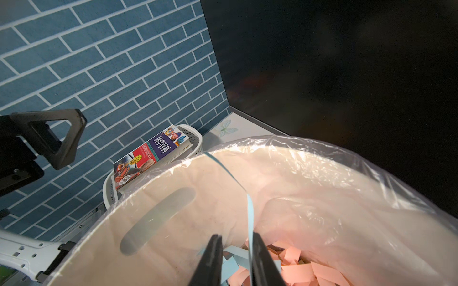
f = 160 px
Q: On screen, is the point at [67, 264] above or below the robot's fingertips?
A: below
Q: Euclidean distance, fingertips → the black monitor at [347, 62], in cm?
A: 19.2 cm
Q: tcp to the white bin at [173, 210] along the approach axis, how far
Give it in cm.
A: 7.4 cm
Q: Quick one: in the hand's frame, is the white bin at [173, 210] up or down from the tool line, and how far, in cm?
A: down by 5.7 cm
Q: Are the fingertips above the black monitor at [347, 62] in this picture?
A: no
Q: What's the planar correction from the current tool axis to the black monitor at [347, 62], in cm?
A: right by 11.9 cm, then up by 8.7 cm
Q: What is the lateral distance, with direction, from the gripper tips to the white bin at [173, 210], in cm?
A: left by 6.8 cm
